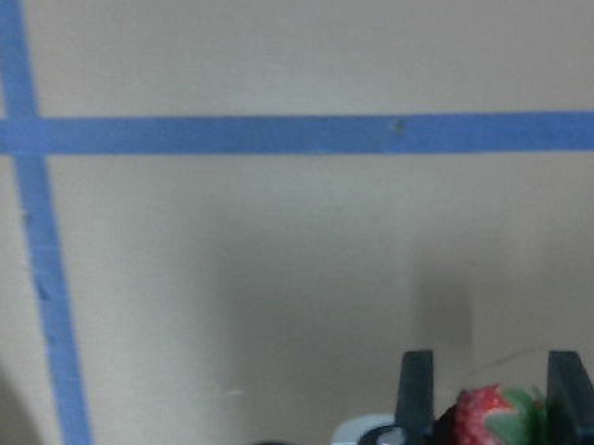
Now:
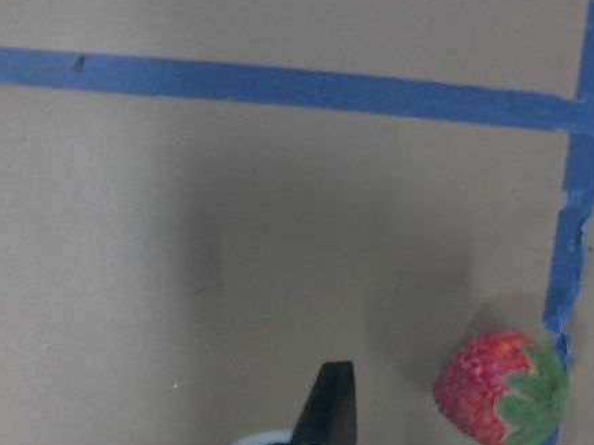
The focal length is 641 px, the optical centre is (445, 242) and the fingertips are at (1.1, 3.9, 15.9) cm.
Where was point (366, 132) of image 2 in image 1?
out of view
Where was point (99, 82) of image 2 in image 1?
[419, 144]
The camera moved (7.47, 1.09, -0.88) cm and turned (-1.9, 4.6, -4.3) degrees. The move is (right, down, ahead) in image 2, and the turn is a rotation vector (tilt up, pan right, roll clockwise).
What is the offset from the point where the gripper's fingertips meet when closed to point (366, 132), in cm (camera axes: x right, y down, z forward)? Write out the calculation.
In image 1: out of view, so can't triangulate
Depth by eye ≈ 17.2 cm
Right of the camera = (x − centre x) × depth / focal length = (366 − 445) × 17.2 / 641 = -2.1 cm
Down from the camera = (y − centre y) × depth / focal length = (132 − 242) × 17.2 / 641 = -3.0 cm
Offset = (right, down, depth) − fingertips = (-2.1, -3.0, 17.2) − (1.1, 3.9, 15.9) = (-3.2, -6.9, 1.3) cm
Between the fingers? no
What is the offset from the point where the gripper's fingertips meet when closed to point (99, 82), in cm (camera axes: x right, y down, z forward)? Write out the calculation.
In image 1: (419, 144)
Lens distortion: small
Without the rotation = (419, 144) rotated by (1.9, -4.6, 4.3) degrees = (375, 118)
Parallax in x = 375 − 99 = 276 px
Pixels from centre = 375 − 445 = -70 px
Depth = (focal length × move right − pixels from centre × move ahead) / parallax = (641 × 7.47 − (-70) × (-0.88)) / 276 = (4788.27 − 61.6) / 276 = 4726.67 / 276 = 17.1 cm
Right of the camera = (x − centre x) × depth / focal length = (99 − 445) × 17.1 / 641 = -9.2 cm
Down from the camera = (y − centre y) × depth / focal length = (82 − 242) × 17.1 / 641 = -4.3 cm
Offset = (right, down, depth) − fingertips = (-9.2, -4.3, 17.1) − (1.1, 3.9, 15.9) = (-10.3, -8.2, 1.2) cm
Between the fingers? no
